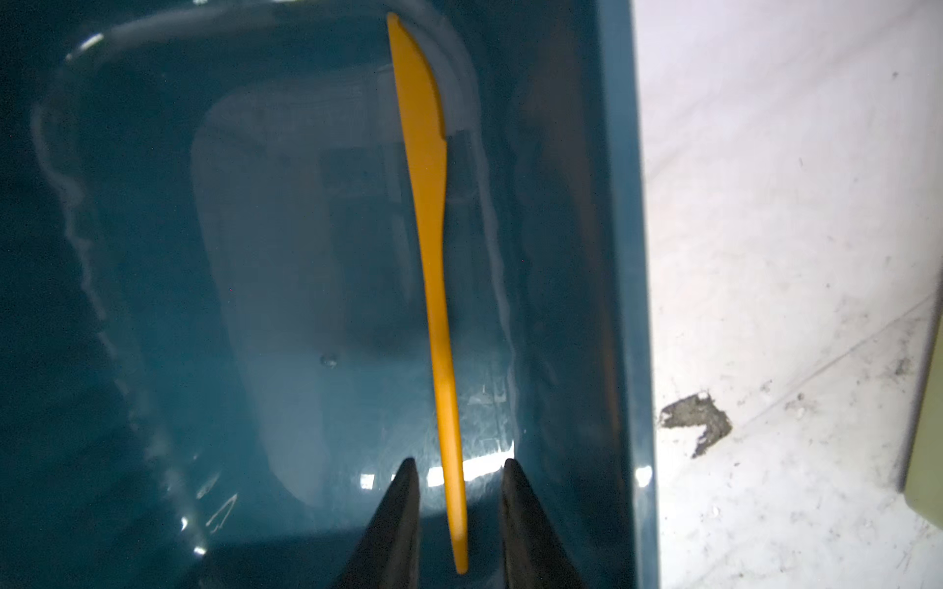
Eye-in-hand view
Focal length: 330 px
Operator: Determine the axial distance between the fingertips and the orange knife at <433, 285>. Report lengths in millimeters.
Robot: About 41 mm.
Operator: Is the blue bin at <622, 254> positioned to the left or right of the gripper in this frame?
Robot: Right.
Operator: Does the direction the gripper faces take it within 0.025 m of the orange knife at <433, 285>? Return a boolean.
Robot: False
